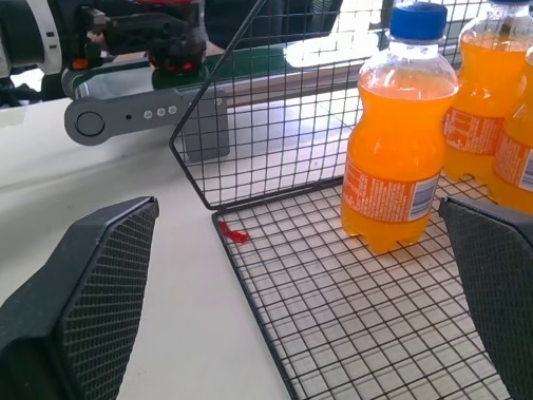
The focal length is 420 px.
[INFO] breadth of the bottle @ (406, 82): 5.0 cm
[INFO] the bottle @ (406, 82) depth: 23.6 cm
